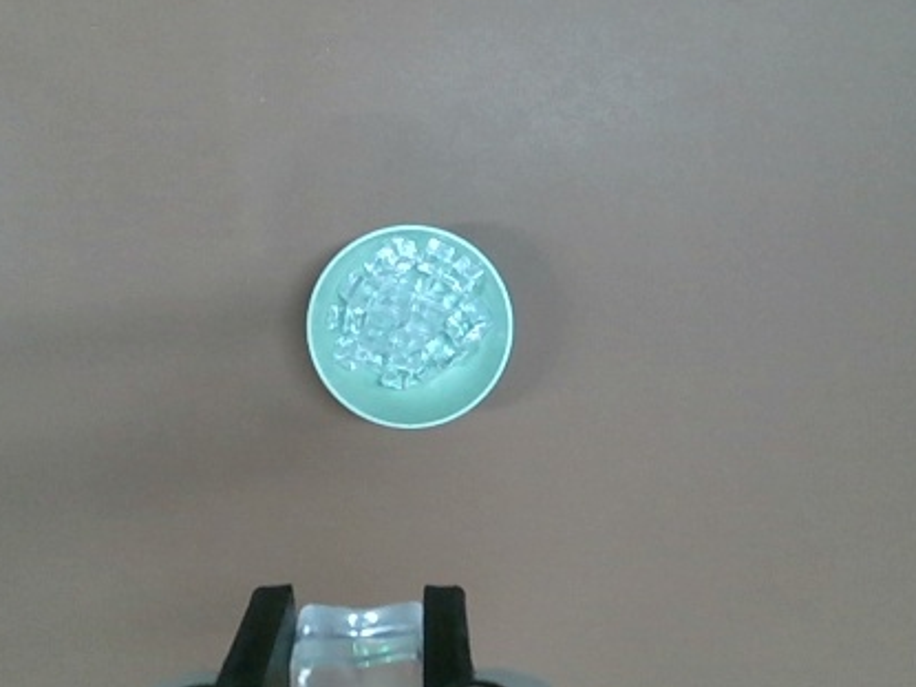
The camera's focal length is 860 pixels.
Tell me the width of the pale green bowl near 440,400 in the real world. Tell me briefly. About 0.135 m.
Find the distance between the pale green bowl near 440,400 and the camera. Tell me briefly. About 0.583 m from the camera.
